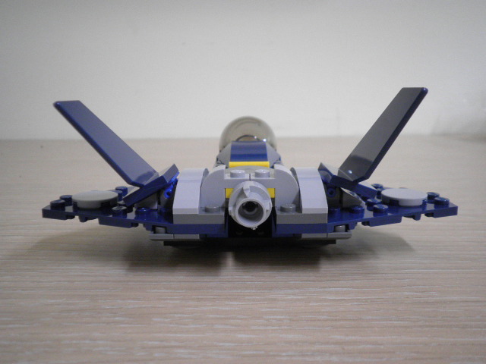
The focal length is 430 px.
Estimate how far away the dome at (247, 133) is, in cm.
24.5
